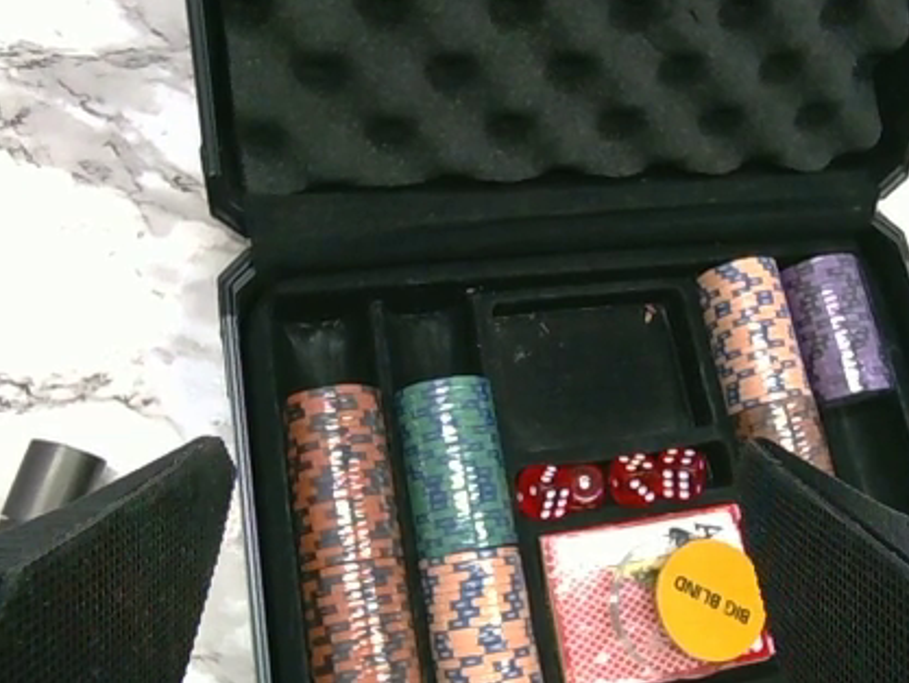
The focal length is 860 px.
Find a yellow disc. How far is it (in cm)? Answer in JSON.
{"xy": [711, 605], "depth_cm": 34.3}
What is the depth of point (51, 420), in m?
0.34
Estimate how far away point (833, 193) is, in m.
0.40
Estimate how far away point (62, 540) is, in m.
0.10
